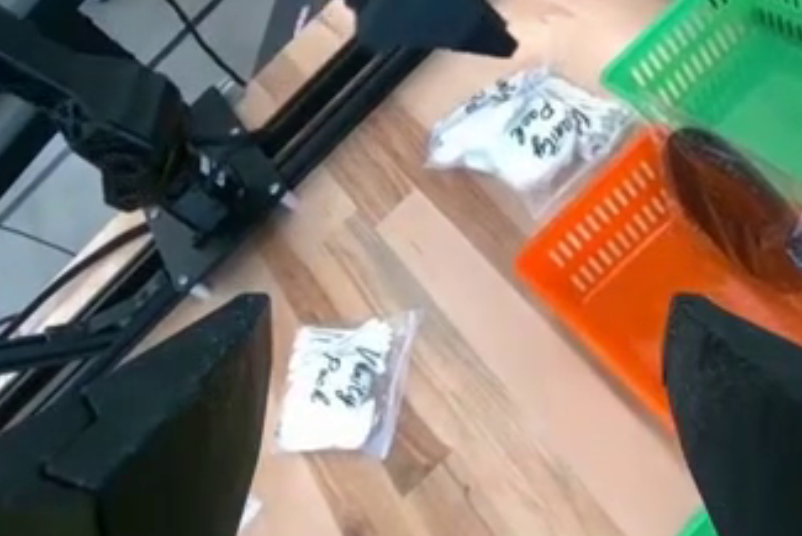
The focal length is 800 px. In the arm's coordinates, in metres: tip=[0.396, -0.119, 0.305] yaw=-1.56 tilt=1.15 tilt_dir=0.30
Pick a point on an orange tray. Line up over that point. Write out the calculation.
Orange tray: at (615, 258)
Where the gripper would land: below the image
Error right in the image ≈ -0.053 m
Error up in the image ≈ 0.212 m
Image right, in the arm's axes = (cos(yaw), sin(yaw)) = (cos(-1.56), sin(-1.56)) = (0.011, -1.000)
Image up, in the arm's axes = (-sin(yaw), cos(yaw)) = (1.000, 0.011)
Move = error right * image right + error up * image up = -0.053 * (0.011, -1.000) + 0.212 * (1.000, 0.011) = (0.211, 0.055) m
Target = tip + move = (0.396, -0.119) + (0.211, 0.055) = (0.607, -0.064) m
Length of the move = sqrt(0.211^2 + 0.055^2) = 0.218 m
Lined up already (within 0.02 m)? 0.218 >= 0.02, so no
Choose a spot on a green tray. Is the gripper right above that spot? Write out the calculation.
Green tray: at (790, 62)
Where the gripper would land: below the image
Error right in the image ≈ 0.072 m
Error up in the image ≈ 0.306 m
Image right, in the arm's axes = (cos(yaw), sin(yaw)) = (cos(-1.56), sin(-1.56)) = (0.011, -1.000)
Image up, in the arm's axes = (-sin(yaw), cos(yaw)) = (1.000, 0.011)
Move = error right * image right + error up * image up = 0.072 * (0.011, -1.000) + 0.306 * (1.000, 0.011) = (0.307, -0.069) m
Target = tip + move = (0.396, -0.119) + (0.307, -0.069) = (0.703, -0.188) m
Length of the move = sqrt(0.307^2 + (-0.069)^2) = 0.315 m
Lined up (within 0.02 m)? 0.315 >= 0.02, so no
